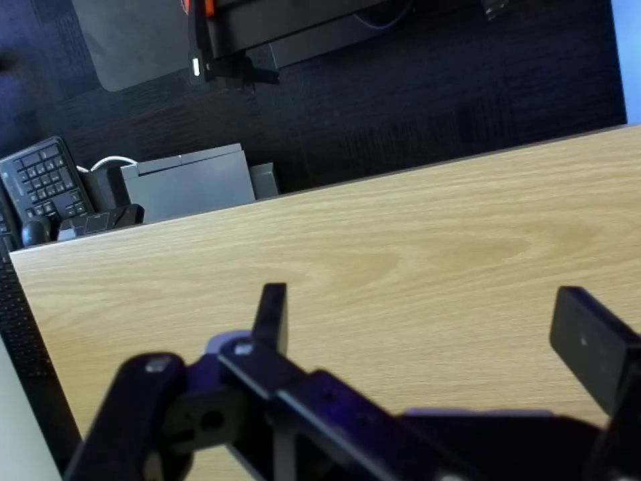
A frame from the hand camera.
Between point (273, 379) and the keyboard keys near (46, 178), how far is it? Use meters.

0.877 meters.

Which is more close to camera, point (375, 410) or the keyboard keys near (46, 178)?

Point (375, 410).

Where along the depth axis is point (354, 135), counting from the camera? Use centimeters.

131.0 centimeters.

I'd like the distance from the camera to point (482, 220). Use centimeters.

47.6 centimeters.

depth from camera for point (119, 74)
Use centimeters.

57.0 centimeters.

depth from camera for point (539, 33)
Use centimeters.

112.5 centimeters.

